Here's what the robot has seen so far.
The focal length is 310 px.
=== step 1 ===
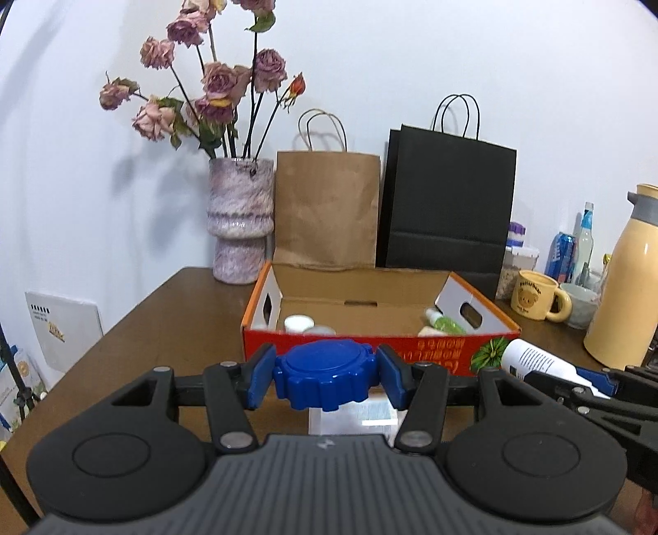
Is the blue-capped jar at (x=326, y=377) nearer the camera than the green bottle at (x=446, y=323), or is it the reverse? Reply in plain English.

From the camera's viewpoint, the closer of the blue-capped jar at (x=326, y=377) and the green bottle at (x=446, y=323) is the blue-capped jar.

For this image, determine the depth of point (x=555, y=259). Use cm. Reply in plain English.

In camera coordinates, point (x=555, y=259) has a depth of 66.3 cm.

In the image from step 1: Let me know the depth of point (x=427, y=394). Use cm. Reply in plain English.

Relative to the camera, point (x=427, y=394) sits at a depth of 8.2 cm.

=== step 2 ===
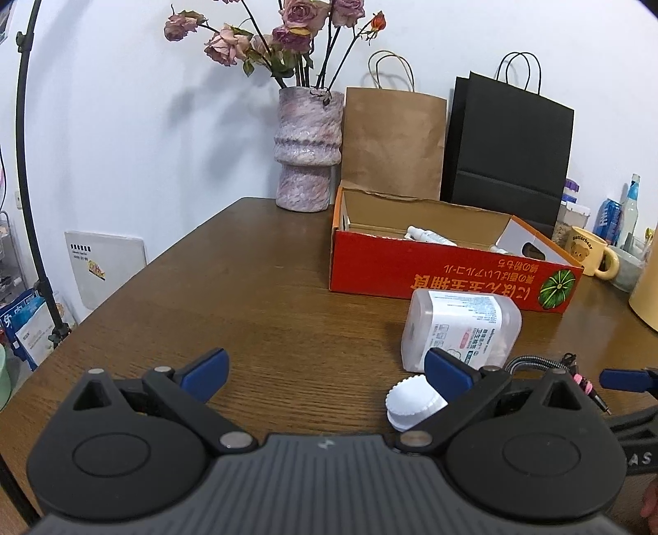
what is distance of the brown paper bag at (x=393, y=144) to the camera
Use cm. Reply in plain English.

From the lens, the brown paper bag at (x=393, y=144) is about 56.0 cm away.

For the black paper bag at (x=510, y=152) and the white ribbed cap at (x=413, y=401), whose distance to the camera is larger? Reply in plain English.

Of the black paper bag at (x=510, y=152) and the white ribbed cap at (x=413, y=401), the one sitting further away is the black paper bag.

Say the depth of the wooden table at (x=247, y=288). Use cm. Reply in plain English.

The wooden table at (x=247, y=288) has a depth from the camera of 32.6 cm.

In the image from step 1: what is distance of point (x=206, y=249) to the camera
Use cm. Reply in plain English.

Measured from the camera, point (x=206, y=249) is 68.8 cm away.

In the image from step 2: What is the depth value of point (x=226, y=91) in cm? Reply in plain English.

Point (x=226, y=91) is at a depth of 60.2 cm.

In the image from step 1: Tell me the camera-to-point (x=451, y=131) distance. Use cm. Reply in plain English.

Measured from the camera, point (x=451, y=131) is 60.0 cm away.

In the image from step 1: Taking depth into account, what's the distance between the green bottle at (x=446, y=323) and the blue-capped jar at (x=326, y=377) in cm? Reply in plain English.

The estimated distance from the blue-capped jar at (x=326, y=377) to the green bottle at (x=446, y=323) is 36.1 cm.

